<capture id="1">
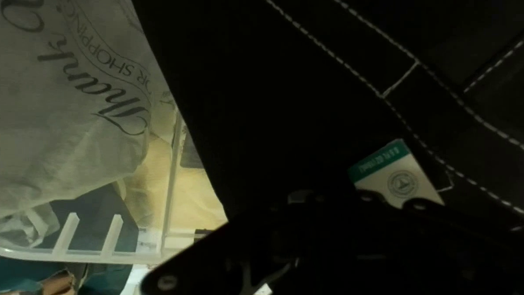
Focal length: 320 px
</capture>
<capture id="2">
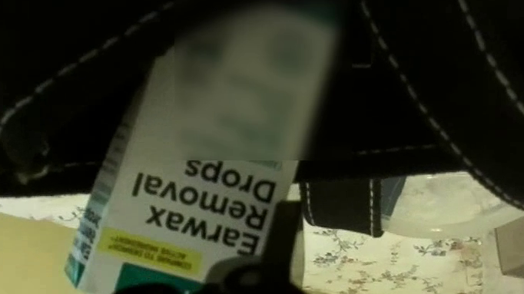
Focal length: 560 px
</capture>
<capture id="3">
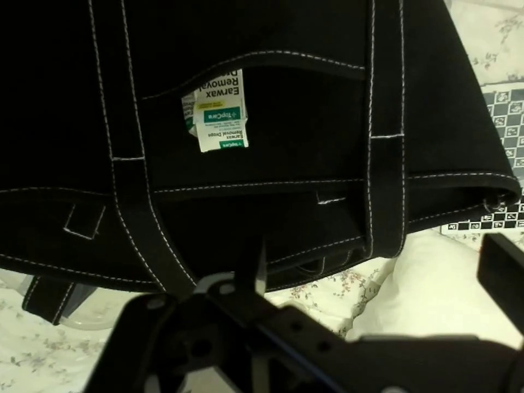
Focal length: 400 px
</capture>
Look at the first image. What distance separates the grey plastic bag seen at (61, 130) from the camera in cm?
About 24.9 centimeters.
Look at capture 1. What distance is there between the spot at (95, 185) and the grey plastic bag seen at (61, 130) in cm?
About 4.9 centimeters.
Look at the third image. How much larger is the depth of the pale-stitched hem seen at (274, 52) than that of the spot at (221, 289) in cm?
About 18.1 centimeters.
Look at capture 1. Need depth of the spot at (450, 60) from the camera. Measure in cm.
About 15.1 centimeters.
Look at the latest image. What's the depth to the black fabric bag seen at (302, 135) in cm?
About 33.5 centimeters.
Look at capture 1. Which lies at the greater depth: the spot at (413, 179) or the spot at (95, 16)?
The spot at (95, 16).
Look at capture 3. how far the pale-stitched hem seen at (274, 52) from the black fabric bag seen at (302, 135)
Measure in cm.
About 7.2 centimeters.
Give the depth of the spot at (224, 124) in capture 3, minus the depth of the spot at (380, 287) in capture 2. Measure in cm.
-63.5 centimeters.
